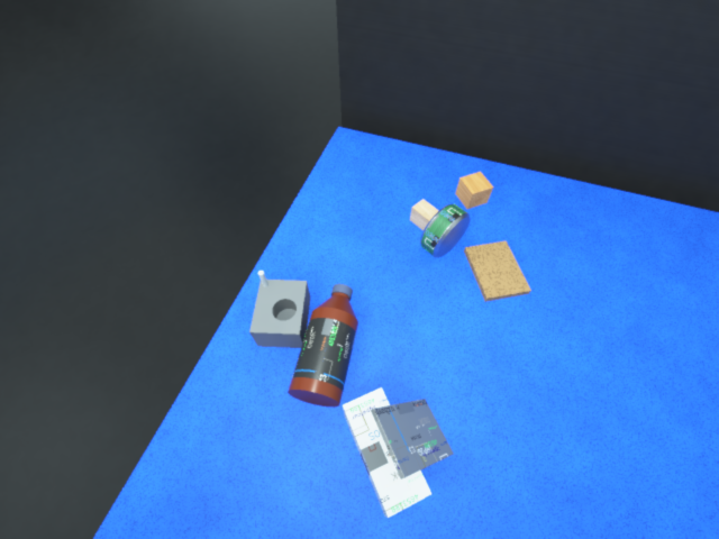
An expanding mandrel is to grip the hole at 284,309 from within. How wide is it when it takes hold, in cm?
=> 3.3
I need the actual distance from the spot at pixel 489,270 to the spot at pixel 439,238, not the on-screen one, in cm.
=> 10.3
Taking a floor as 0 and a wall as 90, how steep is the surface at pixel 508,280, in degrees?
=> 0
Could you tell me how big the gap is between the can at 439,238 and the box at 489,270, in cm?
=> 1.5
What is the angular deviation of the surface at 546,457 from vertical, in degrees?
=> 90
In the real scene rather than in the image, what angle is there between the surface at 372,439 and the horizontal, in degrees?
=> 0
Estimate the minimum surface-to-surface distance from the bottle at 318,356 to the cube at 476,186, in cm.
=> 27.4
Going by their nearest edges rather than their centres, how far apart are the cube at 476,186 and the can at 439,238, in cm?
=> 5.5
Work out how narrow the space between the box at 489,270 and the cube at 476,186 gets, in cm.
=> 8.5
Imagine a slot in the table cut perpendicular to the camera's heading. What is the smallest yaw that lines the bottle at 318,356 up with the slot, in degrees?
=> 78
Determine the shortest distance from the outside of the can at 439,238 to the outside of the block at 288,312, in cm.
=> 18.7
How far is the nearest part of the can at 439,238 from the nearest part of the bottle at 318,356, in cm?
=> 13.4
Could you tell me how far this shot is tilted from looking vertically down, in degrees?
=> 33
